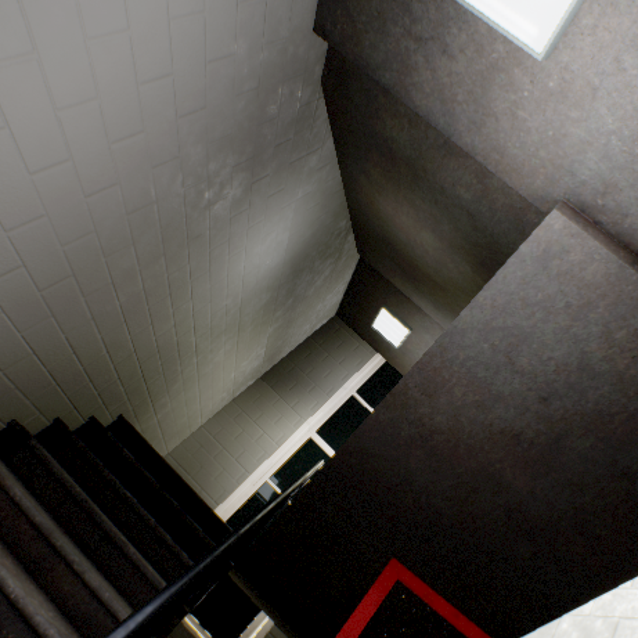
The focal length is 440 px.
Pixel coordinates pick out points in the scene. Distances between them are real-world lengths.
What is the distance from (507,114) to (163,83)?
4.71ft

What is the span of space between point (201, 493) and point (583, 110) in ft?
16.6

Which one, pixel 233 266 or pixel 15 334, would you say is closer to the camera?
pixel 15 334

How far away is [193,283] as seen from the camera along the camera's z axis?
315 centimetres

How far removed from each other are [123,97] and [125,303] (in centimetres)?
124

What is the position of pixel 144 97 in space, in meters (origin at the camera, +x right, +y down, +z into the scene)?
(-0.69, -0.88, 1.92)

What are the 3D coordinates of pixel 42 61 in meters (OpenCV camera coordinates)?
(-0.88, -0.81, 1.56)

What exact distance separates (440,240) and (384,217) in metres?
0.72

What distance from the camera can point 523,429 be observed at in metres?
2.11

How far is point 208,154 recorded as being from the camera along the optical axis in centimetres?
241

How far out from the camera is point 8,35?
1.44 metres

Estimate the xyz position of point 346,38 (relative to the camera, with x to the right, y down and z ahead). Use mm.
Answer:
(146, -1350, 2269)

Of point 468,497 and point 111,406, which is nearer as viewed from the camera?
point 468,497

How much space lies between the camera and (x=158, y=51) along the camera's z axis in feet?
6.01

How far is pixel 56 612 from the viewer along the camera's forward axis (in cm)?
192

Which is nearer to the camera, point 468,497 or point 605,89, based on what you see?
point 605,89

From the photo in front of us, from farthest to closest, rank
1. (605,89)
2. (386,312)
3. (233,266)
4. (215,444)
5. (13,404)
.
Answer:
1. (386,312)
2. (215,444)
3. (233,266)
4. (13,404)
5. (605,89)

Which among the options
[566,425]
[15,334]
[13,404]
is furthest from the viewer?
[13,404]

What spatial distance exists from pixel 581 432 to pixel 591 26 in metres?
1.63

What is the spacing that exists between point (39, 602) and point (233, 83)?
245cm

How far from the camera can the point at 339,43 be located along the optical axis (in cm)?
231

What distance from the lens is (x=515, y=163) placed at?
6.56 feet

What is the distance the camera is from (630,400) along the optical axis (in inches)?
73.5
